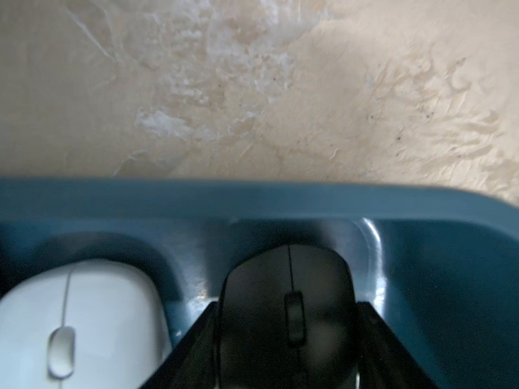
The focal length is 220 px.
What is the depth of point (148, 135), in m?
0.085
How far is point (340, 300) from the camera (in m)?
0.084
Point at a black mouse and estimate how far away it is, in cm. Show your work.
Pixel: (287, 323)
Edges: (218, 317), (355, 317)
Size in the image = 355 − 218 = 137 px
Actual size ≈ 5.1 cm
Depth = focal length × actual size / size in the image = 220 × 5.1 / 137 = 8.2 cm
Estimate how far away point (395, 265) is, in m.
0.107
